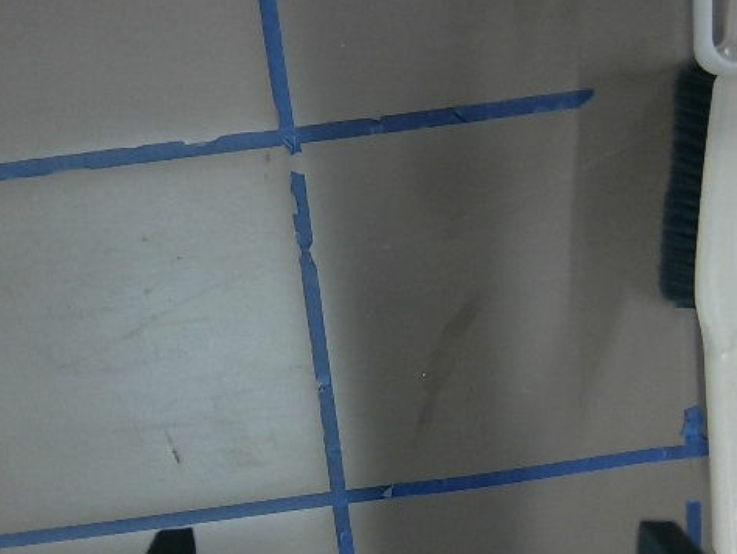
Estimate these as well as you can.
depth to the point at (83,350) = 45cm
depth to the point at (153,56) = 42cm
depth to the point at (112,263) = 44cm
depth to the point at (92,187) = 43cm
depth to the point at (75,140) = 43cm
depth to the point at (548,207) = 45cm
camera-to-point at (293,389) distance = 46cm
